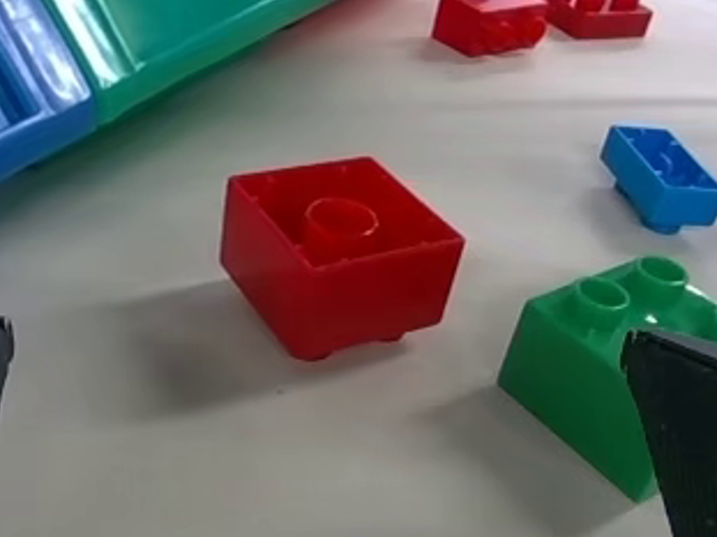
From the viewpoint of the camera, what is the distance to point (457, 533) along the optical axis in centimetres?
14.0

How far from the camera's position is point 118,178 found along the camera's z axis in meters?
0.20

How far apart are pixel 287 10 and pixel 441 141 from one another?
0.176 ft

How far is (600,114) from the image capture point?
0.918 ft

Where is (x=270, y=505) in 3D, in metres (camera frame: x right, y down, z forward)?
(-0.014, 0.036, 0.136)

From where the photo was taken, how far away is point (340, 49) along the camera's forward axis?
11.43 inches

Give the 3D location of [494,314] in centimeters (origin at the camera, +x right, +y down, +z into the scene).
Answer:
(2.7, 0.9, 18.8)

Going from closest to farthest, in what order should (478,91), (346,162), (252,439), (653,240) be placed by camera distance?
1. (252,439)
2. (346,162)
3. (653,240)
4. (478,91)

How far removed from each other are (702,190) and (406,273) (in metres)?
0.10

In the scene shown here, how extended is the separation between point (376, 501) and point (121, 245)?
0.08 meters

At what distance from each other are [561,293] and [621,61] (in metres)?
0.18

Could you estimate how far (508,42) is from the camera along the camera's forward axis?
0.31 meters

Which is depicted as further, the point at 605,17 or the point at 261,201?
the point at 605,17

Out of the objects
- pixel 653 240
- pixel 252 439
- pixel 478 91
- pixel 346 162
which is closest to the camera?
pixel 252 439

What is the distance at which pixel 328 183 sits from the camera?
177 mm

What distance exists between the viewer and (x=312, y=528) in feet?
0.44

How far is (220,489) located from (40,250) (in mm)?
70

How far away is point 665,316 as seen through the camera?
16.2cm

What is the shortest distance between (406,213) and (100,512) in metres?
0.08

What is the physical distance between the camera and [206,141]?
226 millimetres

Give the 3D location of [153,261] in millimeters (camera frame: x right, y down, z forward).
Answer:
(-42, -1, 181)

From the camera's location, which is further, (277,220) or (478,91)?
(478,91)

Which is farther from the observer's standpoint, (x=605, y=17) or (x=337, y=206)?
(x=605, y=17)
